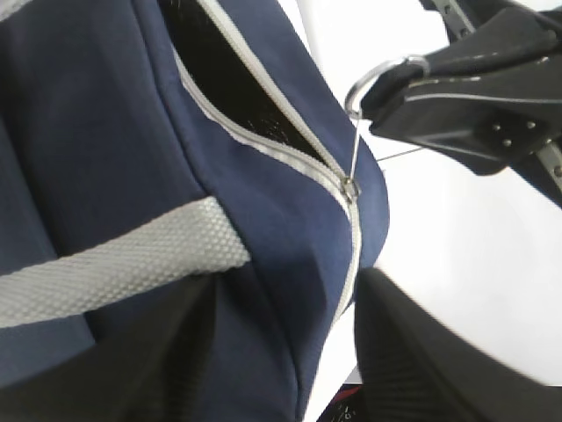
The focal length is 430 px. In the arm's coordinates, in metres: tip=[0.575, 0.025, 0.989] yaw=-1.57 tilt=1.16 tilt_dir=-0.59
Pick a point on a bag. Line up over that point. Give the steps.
Bag: at (176, 135)
Where the gripper would land: (290, 324)
Offset right in the picture ≈ -0.042 m
Offset up in the picture ≈ 0.042 m
Picture right, in the arm's axes = (cos(yaw), sin(yaw)) = (cos(-1.57), sin(-1.57)) = (0.001, -1.000)
Picture up, in the arm's axes = (-sin(yaw), cos(yaw)) = (1.000, 0.001)
Move = offset right × picture right + offset up × picture up = -0.042 × (0.001, -1.000) + 0.042 × (1.000, 0.001) = (0.042, 0.042) m
New position = tip + move = (0.575, 0.025) + (0.042, 0.042) = (0.617, 0.067) m
Distance to move = √(0.042² + 0.042²) = 0.059 m
Lined up before the move (within 0.02 m)? 0.059 ≥ 0.02, so no
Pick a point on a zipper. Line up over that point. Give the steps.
Zipper: at (319, 170)
Where the gripper would land: (290, 324)
Offset right in the picture ≈ -0.007 m, ignoring height (the point only appears right of the landing spot because of the viewpoint)
Offset up in the picture ≈ 0.041 m
Picture right, in the arm's axes = (cos(yaw), sin(yaw)) = (cos(-1.57), sin(-1.57)) = (0.001, -1.000)
Picture up, in the arm's axes = (-sin(yaw), cos(yaw)) = (1.000, 0.001)
Move = offset right × picture right + offset up × picture up = -0.007 × (0.001, -1.000) + 0.041 × (1.000, 0.001) = (0.041, 0.007) m
New position = tip + move = (0.575, 0.025) + (0.041, 0.007) = (0.616, 0.032) m
Distance to move = √(0.041² + 0.007²) = 0.042 m
Lined up before the move (within 0.02 m)? 0.042 ≥ 0.02, so no
